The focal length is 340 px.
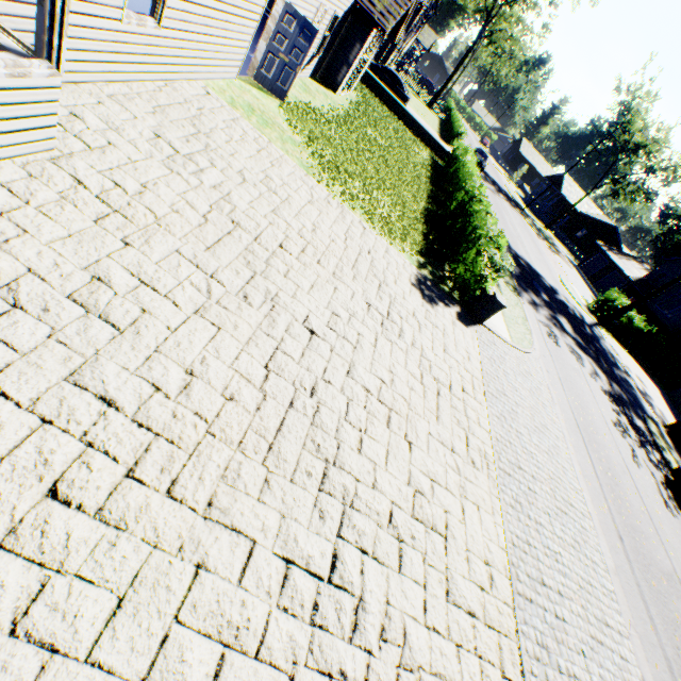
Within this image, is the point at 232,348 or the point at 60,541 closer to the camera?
the point at 60,541

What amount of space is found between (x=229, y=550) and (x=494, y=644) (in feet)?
12.3

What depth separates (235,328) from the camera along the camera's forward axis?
474cm

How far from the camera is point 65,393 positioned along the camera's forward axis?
3113 millimetres

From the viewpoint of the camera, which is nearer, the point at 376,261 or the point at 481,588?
the point at 481,588

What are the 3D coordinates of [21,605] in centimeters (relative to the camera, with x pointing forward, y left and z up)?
(229, 214, -178)

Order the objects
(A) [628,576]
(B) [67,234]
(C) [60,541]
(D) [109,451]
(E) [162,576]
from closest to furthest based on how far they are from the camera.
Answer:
(C) [60,541], (E) [162,576], (D) [109,451], (B) [67,234], (A) [628,576]

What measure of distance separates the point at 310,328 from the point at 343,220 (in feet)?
14.5

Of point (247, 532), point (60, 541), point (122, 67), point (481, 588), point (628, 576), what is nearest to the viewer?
point (60, 541)

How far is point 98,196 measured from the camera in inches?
181

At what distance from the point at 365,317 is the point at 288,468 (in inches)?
145

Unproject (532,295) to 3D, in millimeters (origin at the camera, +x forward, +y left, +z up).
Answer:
(18234, -10285, 2422)

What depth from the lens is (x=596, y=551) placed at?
709cm

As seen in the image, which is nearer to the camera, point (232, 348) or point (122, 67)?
point (232, 348)

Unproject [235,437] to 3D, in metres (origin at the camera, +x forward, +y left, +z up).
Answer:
(3.85, 1.18, -1.10)

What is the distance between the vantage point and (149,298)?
4188mm

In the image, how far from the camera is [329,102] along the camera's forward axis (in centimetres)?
1523

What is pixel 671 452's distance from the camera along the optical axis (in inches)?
651

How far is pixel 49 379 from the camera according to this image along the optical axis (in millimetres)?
3100

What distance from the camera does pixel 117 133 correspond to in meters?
5.54

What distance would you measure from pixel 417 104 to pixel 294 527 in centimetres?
4877

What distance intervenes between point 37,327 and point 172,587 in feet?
8.85

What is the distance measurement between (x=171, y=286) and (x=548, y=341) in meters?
15.3
